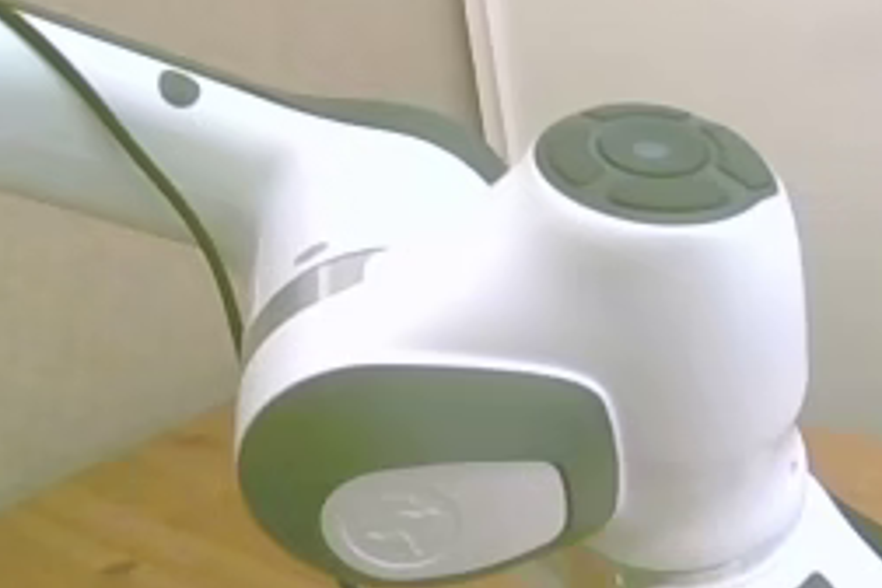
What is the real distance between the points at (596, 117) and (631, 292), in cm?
5.5
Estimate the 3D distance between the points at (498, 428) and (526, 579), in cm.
21.0
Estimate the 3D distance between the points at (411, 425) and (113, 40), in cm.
17.4
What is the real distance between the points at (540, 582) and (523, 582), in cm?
1.6
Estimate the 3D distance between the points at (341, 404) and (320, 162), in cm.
11.3
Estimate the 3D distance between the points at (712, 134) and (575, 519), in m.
0.118
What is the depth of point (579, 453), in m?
0.385
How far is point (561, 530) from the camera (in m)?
0.395
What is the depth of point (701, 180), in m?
0.375
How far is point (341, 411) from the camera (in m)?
0.371
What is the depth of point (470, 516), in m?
0.386
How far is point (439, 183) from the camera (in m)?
0.454
